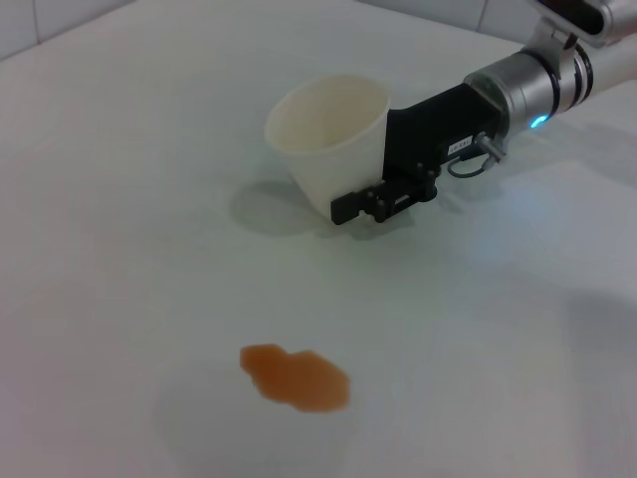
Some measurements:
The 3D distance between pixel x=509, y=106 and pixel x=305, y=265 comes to 18.5 cm.
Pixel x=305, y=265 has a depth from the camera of 39.0 cm.
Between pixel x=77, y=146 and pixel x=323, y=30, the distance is 38.7 cm.
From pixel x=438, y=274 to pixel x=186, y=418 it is 19.6 cm.
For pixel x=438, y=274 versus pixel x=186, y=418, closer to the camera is pixel x=186, y=418.
